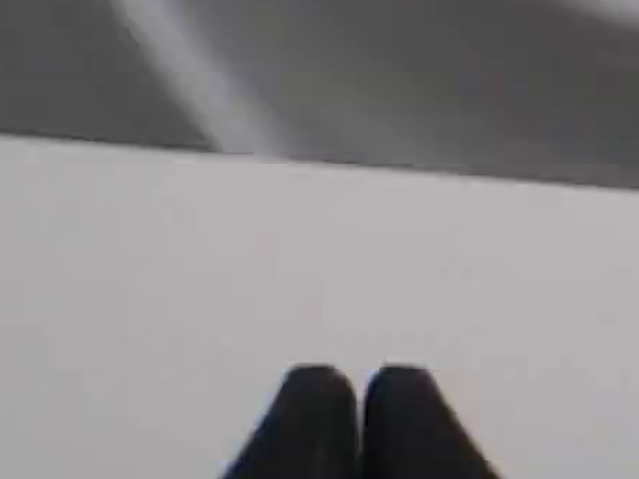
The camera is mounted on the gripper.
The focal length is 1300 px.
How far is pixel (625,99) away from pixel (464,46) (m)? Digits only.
0.20
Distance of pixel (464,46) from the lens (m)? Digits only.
1.41
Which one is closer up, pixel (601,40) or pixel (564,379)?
pixel (564,379)
